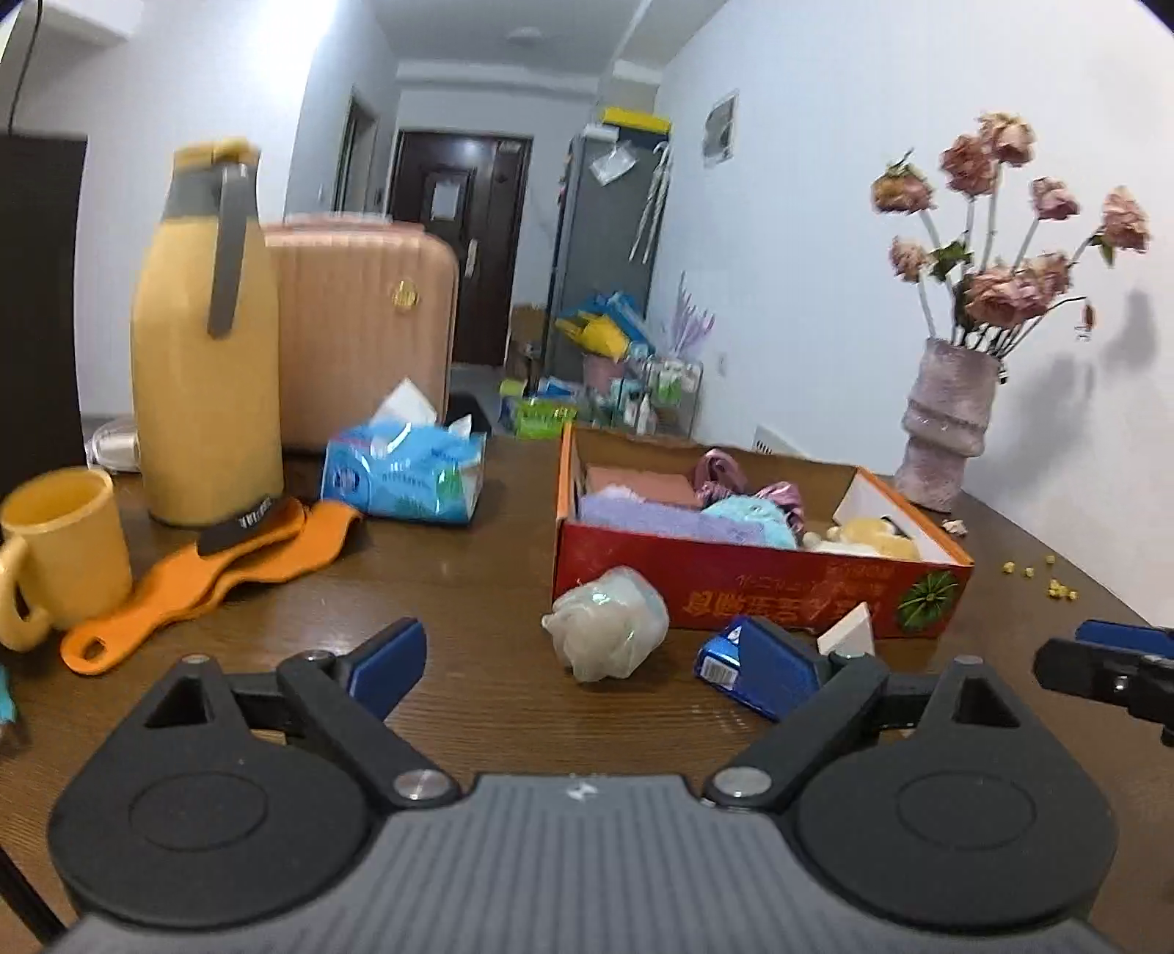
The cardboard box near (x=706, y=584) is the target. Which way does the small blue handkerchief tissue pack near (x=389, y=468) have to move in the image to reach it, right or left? right
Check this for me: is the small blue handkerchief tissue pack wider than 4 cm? Yep
